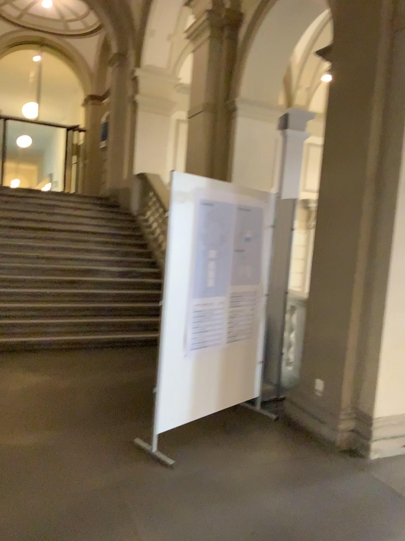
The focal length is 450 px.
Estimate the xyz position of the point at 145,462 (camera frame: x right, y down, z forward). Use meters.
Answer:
(-0.38, 1.28, 2.96)

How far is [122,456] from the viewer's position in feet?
9.91

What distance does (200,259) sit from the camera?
3260 mm

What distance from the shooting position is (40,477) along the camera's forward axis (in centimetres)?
269

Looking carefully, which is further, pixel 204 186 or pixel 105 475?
pixel 204 186

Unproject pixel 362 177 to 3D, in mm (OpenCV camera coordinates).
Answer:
(1177, -674, 3311)

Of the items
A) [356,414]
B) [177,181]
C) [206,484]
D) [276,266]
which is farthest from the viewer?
[276,266]

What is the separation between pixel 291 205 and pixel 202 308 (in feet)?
4.99

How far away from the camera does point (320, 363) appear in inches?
142

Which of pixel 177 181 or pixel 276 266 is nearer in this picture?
pixel 177 181

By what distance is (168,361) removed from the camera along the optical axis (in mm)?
3139

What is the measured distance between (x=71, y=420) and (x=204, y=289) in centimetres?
148

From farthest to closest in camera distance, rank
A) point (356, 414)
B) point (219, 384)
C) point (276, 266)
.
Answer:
point (276, 266) > point (219, 384) > point (356, 414)

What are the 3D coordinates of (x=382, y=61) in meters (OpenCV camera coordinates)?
(1.28, -1.49, 3.22)

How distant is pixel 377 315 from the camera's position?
10.9 feet

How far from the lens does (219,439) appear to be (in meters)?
3.38

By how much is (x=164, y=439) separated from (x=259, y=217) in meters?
1.89

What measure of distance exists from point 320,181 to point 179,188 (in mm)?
1358

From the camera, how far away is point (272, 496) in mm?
2686

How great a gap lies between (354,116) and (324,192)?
618 mm

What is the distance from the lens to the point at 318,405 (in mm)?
3600

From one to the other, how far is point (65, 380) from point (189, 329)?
1.80 metres
